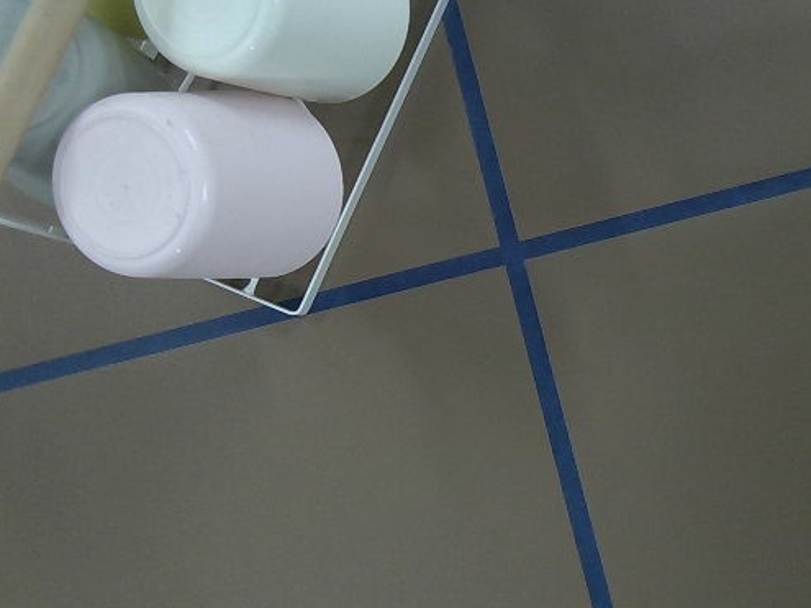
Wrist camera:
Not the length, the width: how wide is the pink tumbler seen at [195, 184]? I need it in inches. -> 2.4 inches
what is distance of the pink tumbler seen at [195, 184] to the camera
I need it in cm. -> 23.4 centimeters
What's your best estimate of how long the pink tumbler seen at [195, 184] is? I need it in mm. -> 100 millimeters
